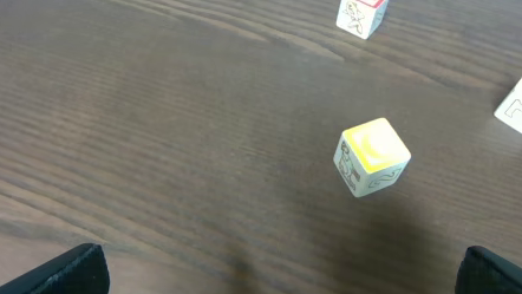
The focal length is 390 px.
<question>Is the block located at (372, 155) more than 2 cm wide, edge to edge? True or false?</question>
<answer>True</answer>
